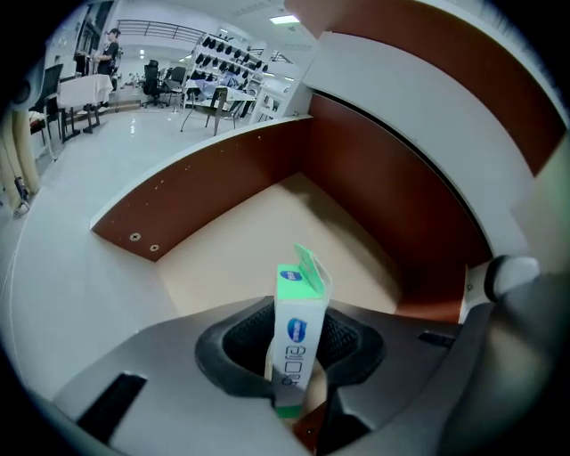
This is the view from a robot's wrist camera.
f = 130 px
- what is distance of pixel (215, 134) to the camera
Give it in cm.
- Roughly 128 cm.
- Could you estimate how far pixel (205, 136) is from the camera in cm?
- Roughly 138 cm.
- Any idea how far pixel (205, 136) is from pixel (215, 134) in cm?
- Roughly 25 cm.
